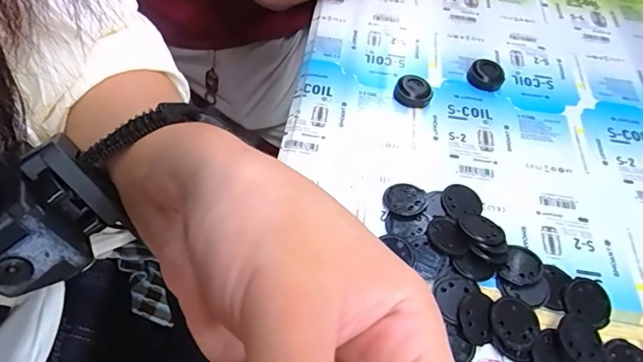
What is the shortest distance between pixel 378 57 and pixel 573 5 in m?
0.24

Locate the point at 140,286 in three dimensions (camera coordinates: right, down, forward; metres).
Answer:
(-0.149, 0.087, 0.351)

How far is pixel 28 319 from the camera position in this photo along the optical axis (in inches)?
9.98

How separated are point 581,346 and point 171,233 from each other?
9.89 inches

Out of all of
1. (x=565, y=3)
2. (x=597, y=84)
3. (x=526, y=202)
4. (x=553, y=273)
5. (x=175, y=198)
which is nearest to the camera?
(x=175, y=198)

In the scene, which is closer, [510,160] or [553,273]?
[553,273]

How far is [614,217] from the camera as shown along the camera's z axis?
12.10 inches

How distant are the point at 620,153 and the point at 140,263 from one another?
401 mm

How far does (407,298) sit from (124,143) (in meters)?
0.12

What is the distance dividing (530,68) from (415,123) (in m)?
0.14

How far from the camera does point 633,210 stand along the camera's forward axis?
0.31 metres

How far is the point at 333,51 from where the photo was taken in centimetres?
39.1

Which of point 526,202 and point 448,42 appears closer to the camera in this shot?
point 526,202

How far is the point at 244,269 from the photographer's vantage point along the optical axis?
0.09 meters

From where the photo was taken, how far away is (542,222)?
0.30 m

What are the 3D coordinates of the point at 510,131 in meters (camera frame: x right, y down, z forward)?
(0.154, -0.040, 0.348)

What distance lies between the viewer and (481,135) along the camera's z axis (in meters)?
0.34

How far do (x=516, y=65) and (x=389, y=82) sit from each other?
12.6 cm

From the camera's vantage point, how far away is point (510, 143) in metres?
0.34

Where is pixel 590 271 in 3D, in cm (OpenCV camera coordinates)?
(17.8, 6.0, 28.3)

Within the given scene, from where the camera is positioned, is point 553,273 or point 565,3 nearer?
point 553,273

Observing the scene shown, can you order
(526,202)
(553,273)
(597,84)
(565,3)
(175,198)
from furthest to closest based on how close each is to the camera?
(565,3), (597,84), (526,202), (553,273), (175,198)

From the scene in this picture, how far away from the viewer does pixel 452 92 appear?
370 millimetres
